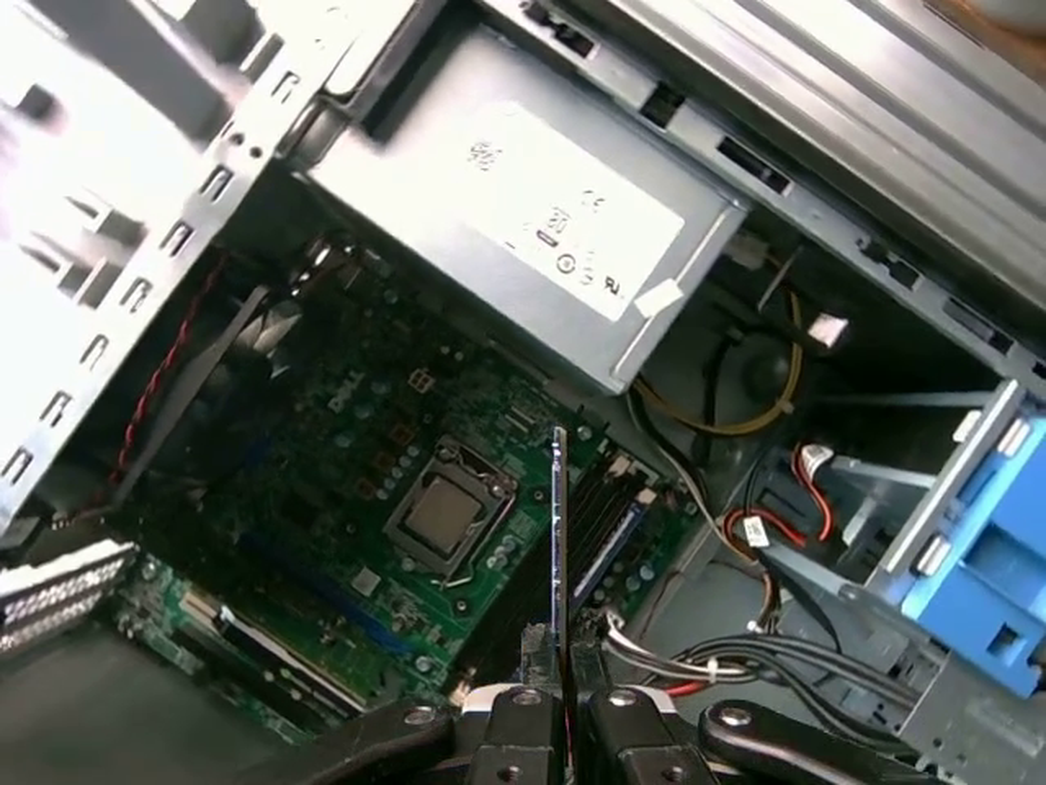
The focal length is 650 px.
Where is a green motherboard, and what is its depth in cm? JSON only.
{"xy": [379, 522], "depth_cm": 35.9}
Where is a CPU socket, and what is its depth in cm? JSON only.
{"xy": [463, 494], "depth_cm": 35.5}
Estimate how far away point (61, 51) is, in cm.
36.7
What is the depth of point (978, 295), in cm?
20.9
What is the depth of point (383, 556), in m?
0.360
